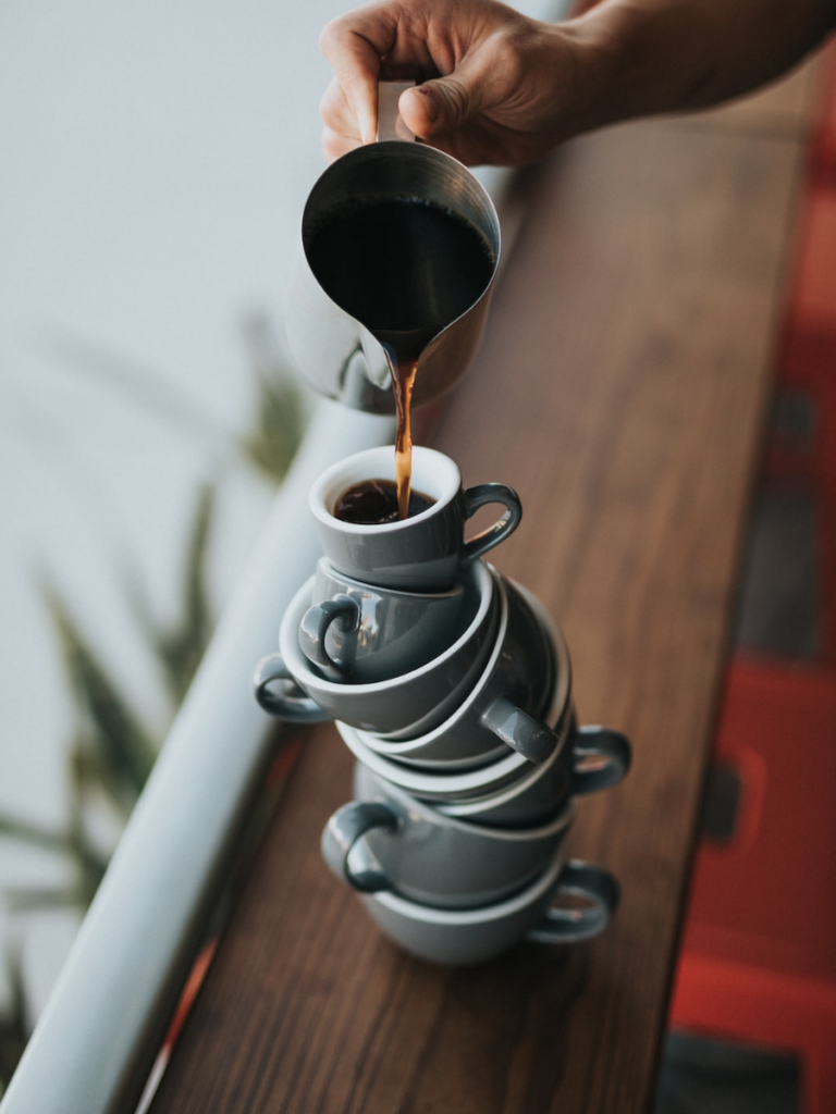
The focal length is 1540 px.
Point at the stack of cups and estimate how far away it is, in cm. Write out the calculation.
Position in the image: (442, 720)
Edge pixels: (361, 453), (508, 947)
Size in pixels = sqrt((508 - 361)**2 + (947 - 453)**2) = 515 px
True size ~ 21.0 cm
Distance from the camera = focal length * true size / size in pixels = 1540 * 21.0 / 515 = 62.8 cm
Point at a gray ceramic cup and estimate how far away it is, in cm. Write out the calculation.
Position in the image: (506, 776)
Edge pixels: (355, 787), (627, 771)
Size in pixels = sqrt((627 - 355)**2 + (787 - 771)**2) = 272 px
True size ~ 11.5 cm
Distance from the camera = focal length * true size / size in pixels = 1540 * 11.5 / 272 = 65.1 cm
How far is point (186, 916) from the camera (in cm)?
72.3
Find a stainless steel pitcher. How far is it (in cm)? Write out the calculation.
Position in the image: (343, 333)
Edge pixels: (357, 409), (410, 84)
Size in pixels = sqrt((410 - 357)**2 + (409 - 84)**2) = 329 px
True size ~ 13.3 cm
Distance from the camera = focal length * true size / size in pixels = 1540 * 13.3 / 329 = 62.3 cm
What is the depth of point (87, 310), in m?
0.924
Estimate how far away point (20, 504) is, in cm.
85.3
